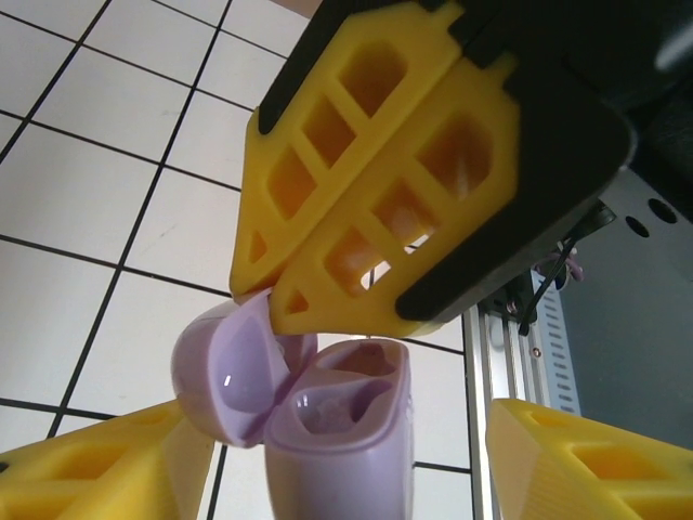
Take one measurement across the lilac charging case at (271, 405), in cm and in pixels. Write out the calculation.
True size: about 3.6 cm
Opposite edges: (181, 405), (409, 405)
Size in the image = 409 - 181 = 228 px
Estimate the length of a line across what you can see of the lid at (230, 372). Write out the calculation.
True size: about 2.4 cm
Opposite edges: (197, 426), (268, 311)
Size in the image = sqrt((268 - 197)^2 + (426 - 311)^2) = 135 px
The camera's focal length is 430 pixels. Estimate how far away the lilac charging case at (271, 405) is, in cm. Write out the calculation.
Depth = focal length * true size / size in the image = 430 * 3.6 / 228 = 6.8 cm
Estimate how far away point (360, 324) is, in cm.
7.3
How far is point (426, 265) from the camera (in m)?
0.065
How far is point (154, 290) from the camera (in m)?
0.309
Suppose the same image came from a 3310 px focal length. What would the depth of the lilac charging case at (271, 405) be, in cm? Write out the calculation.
Depth = focal length * true size / size in the image = 3310 * 3.6 / 228 = 52.3 cm
